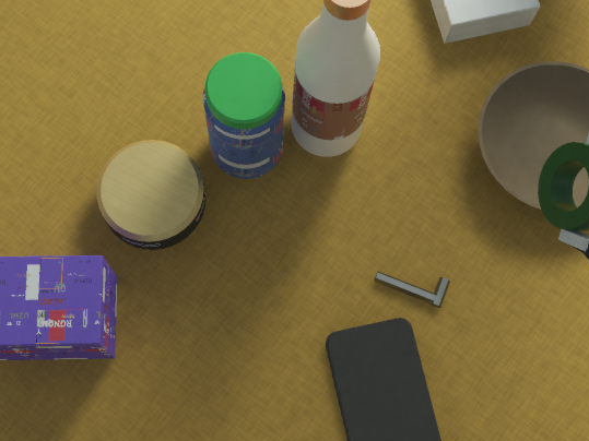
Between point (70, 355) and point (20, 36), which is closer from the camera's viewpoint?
point (70, 355)

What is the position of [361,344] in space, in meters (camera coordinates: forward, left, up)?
(0.765, -0.052, -0.097)

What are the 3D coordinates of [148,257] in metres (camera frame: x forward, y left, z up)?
(0.788, 0.119, -0.030)

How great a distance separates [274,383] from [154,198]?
0.570 feet

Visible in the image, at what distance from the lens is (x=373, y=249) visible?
2.608 feet

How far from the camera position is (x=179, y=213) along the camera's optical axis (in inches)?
30.00

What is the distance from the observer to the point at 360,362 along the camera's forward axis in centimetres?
76.1

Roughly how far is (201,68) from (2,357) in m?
0.291

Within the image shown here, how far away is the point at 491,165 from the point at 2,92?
1.354 feet

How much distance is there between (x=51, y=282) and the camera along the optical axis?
702 millimetres

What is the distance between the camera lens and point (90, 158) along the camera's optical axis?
31.85 inches

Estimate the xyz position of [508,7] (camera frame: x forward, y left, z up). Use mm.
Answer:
(819, -180, 179)

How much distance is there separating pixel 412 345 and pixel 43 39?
40.7cm

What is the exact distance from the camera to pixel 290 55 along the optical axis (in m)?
0.840

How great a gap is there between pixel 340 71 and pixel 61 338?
0.894 feet

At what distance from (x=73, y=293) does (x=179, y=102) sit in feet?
0.679

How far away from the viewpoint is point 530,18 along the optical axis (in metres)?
0.839

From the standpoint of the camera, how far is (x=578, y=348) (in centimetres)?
77.7

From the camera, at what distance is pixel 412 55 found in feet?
2.767
